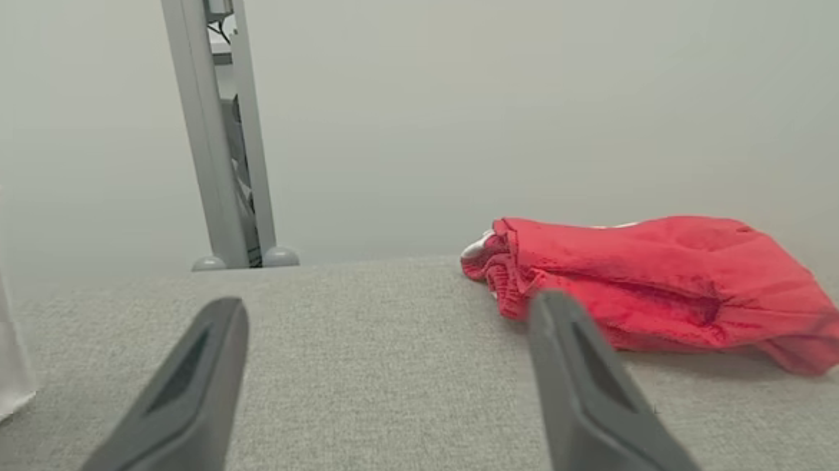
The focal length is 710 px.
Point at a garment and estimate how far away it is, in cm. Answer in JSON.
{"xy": [687, 284], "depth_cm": 31.4}
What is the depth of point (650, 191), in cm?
74.5
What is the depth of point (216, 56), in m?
0.684
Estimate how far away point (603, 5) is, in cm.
65.9
